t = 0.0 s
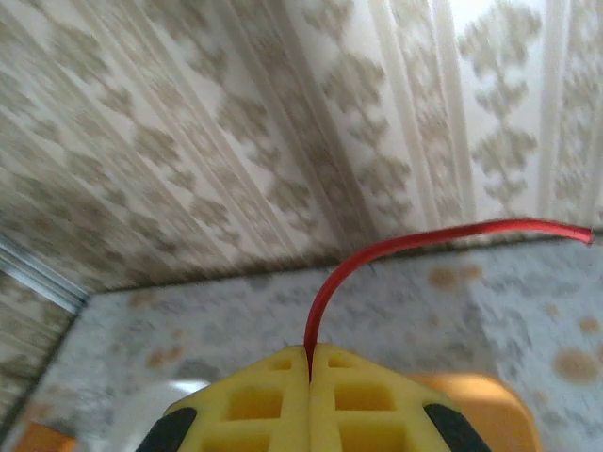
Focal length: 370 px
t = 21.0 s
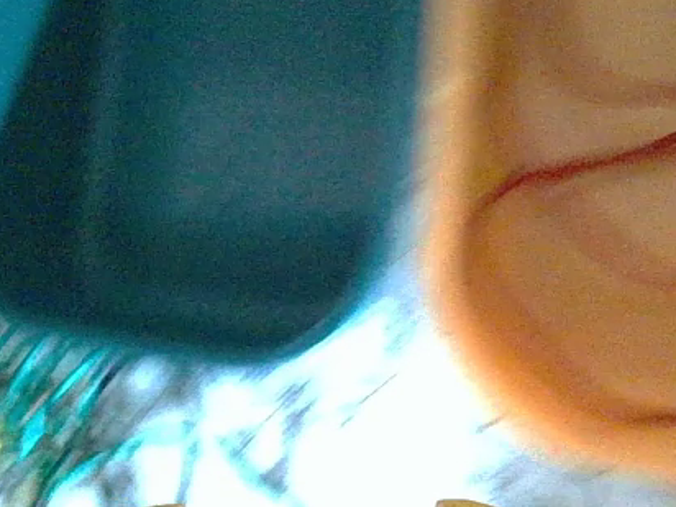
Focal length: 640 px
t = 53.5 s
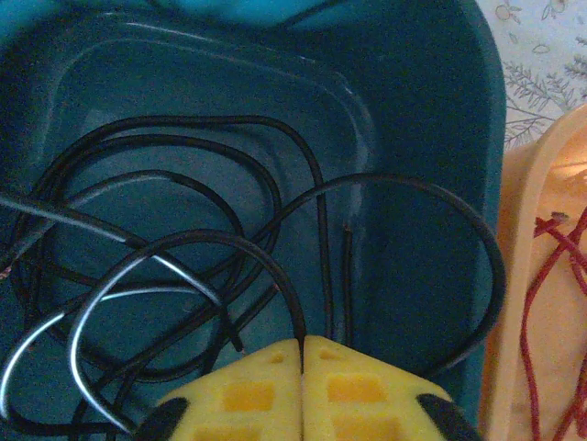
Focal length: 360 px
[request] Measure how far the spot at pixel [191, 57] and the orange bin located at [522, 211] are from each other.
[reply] approx. 0.131m
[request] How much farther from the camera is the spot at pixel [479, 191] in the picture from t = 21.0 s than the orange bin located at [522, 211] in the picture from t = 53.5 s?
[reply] 0.069m
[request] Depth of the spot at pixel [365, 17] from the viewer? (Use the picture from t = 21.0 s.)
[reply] approx. 0.244m
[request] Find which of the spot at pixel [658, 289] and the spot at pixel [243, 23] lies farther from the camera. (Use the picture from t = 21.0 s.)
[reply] the spot at pixel [243, 23]
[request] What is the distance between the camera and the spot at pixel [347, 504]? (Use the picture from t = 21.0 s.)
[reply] approx. 0.227m
